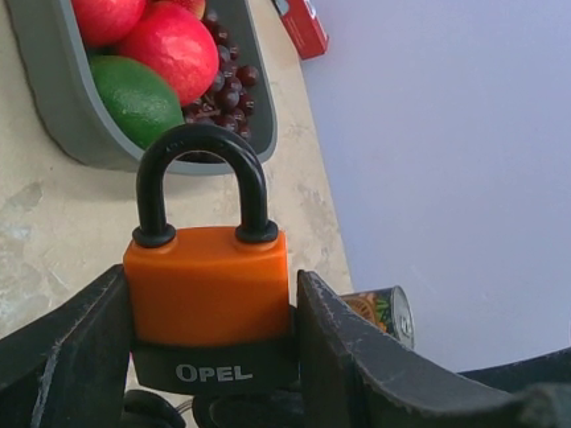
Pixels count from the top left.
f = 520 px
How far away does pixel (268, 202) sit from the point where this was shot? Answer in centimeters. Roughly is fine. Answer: 59 centimeters.
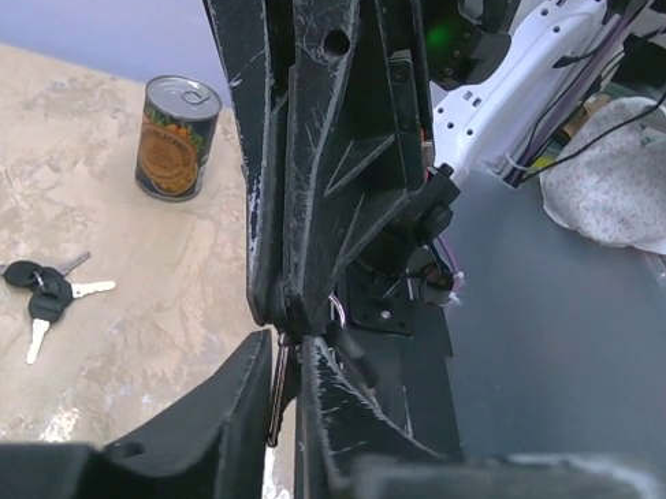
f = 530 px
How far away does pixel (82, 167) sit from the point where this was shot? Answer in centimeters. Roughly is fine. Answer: 56 centimeters.
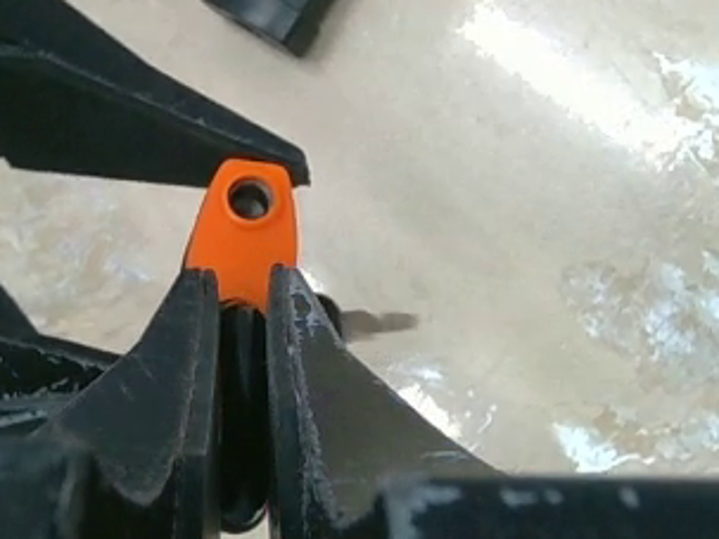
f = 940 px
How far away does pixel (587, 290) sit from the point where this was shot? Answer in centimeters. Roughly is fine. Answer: 35 centimeters.
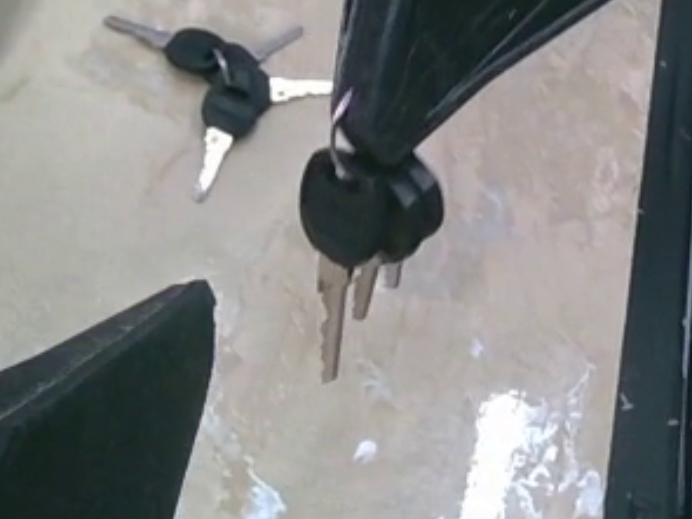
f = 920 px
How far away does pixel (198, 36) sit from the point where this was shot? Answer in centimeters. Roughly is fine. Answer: 47 centimeters.
